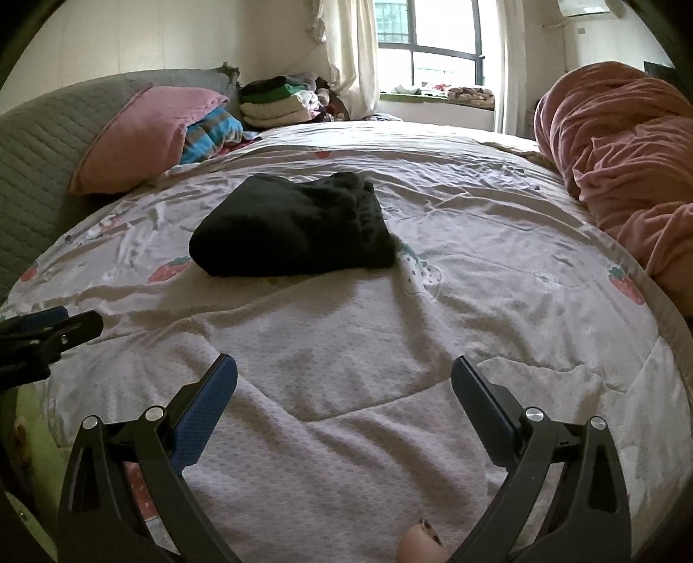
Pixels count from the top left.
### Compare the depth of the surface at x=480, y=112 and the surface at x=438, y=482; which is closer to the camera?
the surface at x=438, y=482

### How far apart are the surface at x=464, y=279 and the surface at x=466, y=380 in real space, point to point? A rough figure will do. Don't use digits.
one hundred forty-eight millimetres

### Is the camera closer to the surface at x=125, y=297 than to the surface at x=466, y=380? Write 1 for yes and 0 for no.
0

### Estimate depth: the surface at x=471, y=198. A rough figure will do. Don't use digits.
three hundred sixty-eight millimetres

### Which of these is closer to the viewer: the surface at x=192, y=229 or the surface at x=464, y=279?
the surface at x=464, y=279

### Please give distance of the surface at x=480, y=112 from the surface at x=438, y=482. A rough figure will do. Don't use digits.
three thousand one hundred fifty-seven millimetres

